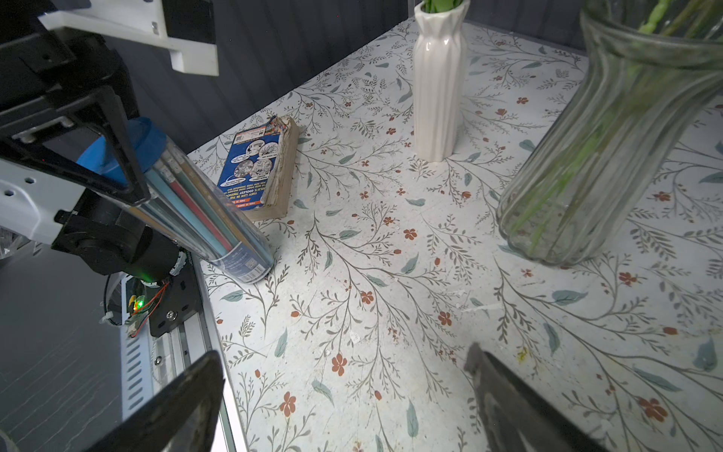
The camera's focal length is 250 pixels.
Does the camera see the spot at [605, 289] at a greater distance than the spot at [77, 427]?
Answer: No
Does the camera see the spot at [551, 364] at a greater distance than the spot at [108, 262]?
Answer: No
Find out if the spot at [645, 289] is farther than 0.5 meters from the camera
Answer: No
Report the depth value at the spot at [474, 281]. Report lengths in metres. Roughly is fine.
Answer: The spot at [474, 281] sits about 0.28 meters away.
